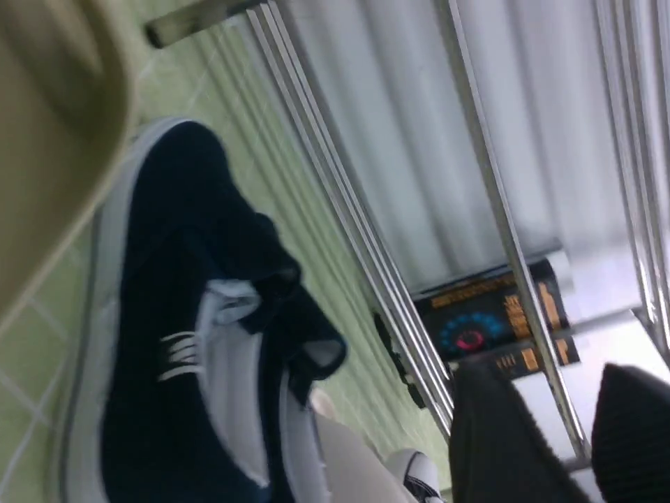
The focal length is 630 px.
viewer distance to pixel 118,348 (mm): 272
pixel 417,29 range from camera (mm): 756
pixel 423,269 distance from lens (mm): 954
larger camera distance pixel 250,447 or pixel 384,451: pixel 384,451
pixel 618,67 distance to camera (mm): 734
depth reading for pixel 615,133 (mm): 805
